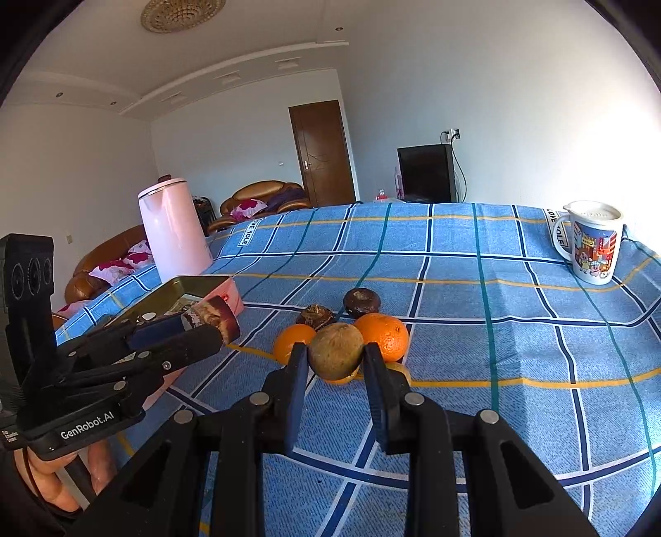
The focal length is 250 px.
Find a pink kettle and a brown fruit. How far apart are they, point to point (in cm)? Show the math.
Pink kettle: at (177, 243), depth ≈ 45.3 cm
Brown fruit: at (336, 347), depth ≈ 11.1 cm
Gap across the image ≈ 34.5 cm
Depth gap = 45.3 - 11.1 = 34.2 cm
Distance = √(gap across the image² + depth gap²) = √(34.5² + 34.2²) = 48.6 cm
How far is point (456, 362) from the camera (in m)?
0.179
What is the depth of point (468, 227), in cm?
36.1
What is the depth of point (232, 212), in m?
3.438
